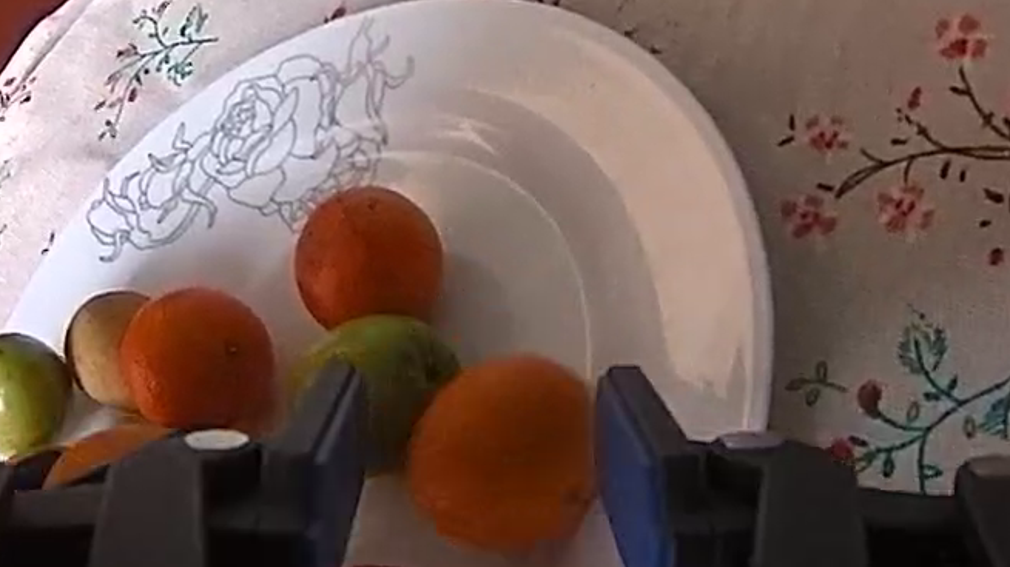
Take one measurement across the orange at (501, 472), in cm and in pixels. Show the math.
True span: about 3.2 cm
Endpoints: (501, 358), (501, 550)
Apparent span = 550 - 358 = 192 px
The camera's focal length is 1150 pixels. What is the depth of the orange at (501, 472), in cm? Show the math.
Depth = focal length * true span / apparent span = 1150 * 3.2 / 192 = 19.2 cm
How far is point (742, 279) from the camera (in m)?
0.189
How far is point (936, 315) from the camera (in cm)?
18.2
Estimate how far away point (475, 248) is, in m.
0.237
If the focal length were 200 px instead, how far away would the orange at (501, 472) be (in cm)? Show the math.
Depth = focal length * true span / apparent span = 200 * 3.2 / 192 = 3.3 cm
